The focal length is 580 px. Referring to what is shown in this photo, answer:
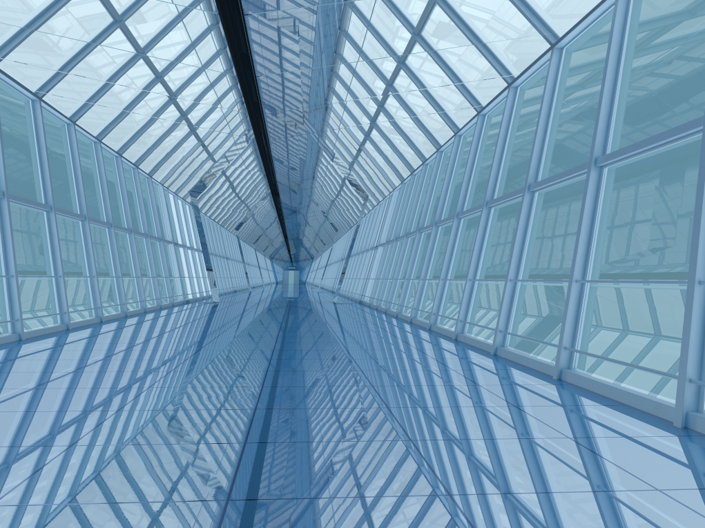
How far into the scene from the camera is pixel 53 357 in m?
7.85

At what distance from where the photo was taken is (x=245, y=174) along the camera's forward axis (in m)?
16.5

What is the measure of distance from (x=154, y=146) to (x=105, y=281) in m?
15.6

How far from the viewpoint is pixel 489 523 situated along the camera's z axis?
2.81 metres

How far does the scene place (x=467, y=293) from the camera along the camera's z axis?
34.5ft

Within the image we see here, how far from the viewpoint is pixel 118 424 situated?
443cm

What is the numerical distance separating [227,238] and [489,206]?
114 feet

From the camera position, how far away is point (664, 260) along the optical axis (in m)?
36.8

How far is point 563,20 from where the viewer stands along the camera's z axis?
7555 mm

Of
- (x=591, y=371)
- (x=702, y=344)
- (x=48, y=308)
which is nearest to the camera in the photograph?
(x=702, y=344)

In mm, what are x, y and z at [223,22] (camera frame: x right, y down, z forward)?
(-1429, -2565, 5973)

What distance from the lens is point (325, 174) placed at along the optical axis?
56.8 ft

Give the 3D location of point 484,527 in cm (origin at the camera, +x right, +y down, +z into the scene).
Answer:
(53, 100, 277)

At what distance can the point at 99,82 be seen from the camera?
9458 mm

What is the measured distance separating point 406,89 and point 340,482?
7.52 m

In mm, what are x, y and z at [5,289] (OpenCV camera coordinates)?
(-25970, 1726, 46348)

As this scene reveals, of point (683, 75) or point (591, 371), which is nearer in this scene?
point (591, 371)

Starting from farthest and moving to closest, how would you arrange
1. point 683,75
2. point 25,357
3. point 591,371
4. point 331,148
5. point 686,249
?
1. point 683,75
2. point 686,249
3. point 591,371
4. point 331,148
5. point 25,357

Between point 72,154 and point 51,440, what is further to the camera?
point 72,154

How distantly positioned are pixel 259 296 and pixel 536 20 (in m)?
27.3

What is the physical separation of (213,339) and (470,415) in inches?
245

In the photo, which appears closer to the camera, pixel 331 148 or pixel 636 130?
pixel 331 148

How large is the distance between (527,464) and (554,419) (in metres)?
1.19
